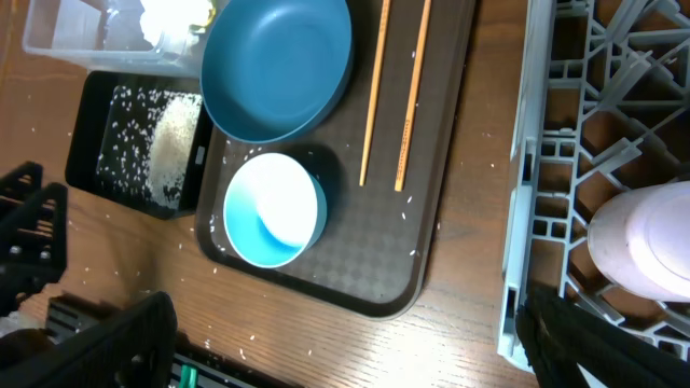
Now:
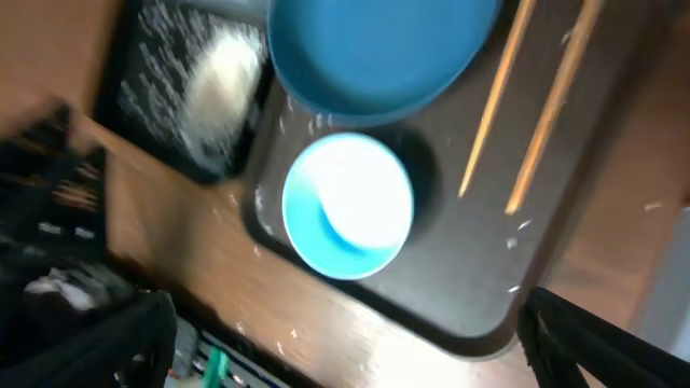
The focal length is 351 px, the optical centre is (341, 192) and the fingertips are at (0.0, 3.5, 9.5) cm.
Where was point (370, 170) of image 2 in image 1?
[286, 180]
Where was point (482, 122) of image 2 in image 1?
[367, 126]
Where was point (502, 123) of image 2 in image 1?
[380, 125]
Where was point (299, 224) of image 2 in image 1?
[240, 235]
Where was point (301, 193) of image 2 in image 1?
[238, 209]
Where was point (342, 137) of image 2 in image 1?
[261, 157]
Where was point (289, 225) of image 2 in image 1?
[231, 236]
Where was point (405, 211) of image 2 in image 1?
[318, 207]
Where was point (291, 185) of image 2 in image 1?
[229, 205]
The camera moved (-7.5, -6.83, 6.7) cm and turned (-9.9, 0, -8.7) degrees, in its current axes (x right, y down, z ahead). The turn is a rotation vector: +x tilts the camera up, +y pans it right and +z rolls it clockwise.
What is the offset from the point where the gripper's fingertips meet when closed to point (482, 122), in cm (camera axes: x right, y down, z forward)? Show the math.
Match in image 1: (367, 126)
Lens distortion: small
With the camera's turn undone = (367, 126) rotated by (9.9, 0, 8.7) degrees = (383, 66)
Disparity in x = 383 - 482 = -99 px
Pixels from centre = 383 - 341 = 42 px
Depth = (focal length · move right - pixels from centre · move ahead) / disparity = (351 · (-7.5) - 42 · 6.7) / (-99) = (-2632.5 - 281.4) / (-99) = -2913.9 / (-99) = 29.4 cm
Right of the camera = (x - centre x) · depth / focal length = (482 - 341) · 29.4 / 351 = 11.8 cm
Down from the camera = (y - centre y) · depth / focal length = (122 - 192) · 29.4 / 351 = -5.9 cm
Offset = (right, down, depth) - fingertips = (11.8, -5.9, 29.4) - (0.0, 3.5, 9.5) = (11.8, -9.4, 19.9) cm
Between the fingers? no
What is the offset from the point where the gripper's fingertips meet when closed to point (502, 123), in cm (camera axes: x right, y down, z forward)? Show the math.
Match in image 1: (380, 125)
Lens distortion: small
With the camera's turn undone = (380, 125) rotated by (9.9, 0, 8.7) degrees = (397, 67)
Disparity in x = 397 - 502 = -105 px
Pixels from centre = 397 - 341 = 56 px
Depth = (focal length · move right - pixels from centre · move ahead) / disparity = (351 · (-7.5) - 56 · 6.7) / (-105) = (-2632.5 - 375.2) / (-105) = -3007.7 / (-105) = 28.6 cm
Right of the camera = (x - centre x) · depth / focal length = (502 - 341) · 28.6 / 351 = 13.1 cm
Down from the camera = (y - centre y) · depth / focal length = (123 - 192) · 28.6 / 351 = -5.6 cm
Offset = (right, down, depth) - fingertips = (13.1, -5.6, 28.6) - (0.0, 3.5, 9.5) = (13.1, -9.1, 19.1) cm
Between the fingers? no
